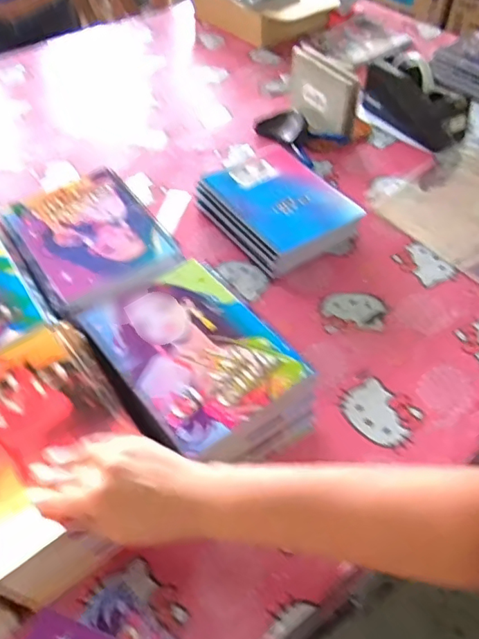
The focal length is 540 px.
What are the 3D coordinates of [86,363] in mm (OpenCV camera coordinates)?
(-149, 42, 528)

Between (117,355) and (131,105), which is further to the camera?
(131,105)

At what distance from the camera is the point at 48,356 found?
0.529m

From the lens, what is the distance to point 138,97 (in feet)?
3.686

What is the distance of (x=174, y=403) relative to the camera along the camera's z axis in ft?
1.652

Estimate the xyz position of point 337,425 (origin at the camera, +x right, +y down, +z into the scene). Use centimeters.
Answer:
(10.8, 11.7, 60.3)

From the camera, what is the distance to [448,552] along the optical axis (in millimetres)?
348

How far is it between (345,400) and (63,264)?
360 millimetres

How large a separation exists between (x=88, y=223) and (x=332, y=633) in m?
1.017

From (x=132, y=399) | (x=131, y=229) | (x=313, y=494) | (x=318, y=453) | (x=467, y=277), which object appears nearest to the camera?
(x=313, y=494)

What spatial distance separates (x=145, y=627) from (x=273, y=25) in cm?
116.2

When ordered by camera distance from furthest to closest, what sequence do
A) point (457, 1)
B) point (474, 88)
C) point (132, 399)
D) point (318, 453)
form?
point (457, 1) > point (474, 88) > point (318, 453) > point (132, 399)

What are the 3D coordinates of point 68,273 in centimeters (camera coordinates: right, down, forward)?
(-19.4, -5.2, 61.1)

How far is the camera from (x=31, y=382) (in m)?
0.512

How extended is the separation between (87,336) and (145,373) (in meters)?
0.078

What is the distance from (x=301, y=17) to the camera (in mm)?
1169

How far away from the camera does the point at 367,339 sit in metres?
0.672

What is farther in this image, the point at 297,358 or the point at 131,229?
the point at 131,229

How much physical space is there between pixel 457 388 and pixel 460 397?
1.1 cm

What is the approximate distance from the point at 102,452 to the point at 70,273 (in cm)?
26.1

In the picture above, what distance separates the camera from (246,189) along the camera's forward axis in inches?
30.84

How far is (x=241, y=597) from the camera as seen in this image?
49.8 centimetres

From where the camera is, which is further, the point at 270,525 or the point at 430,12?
the point at 430,12
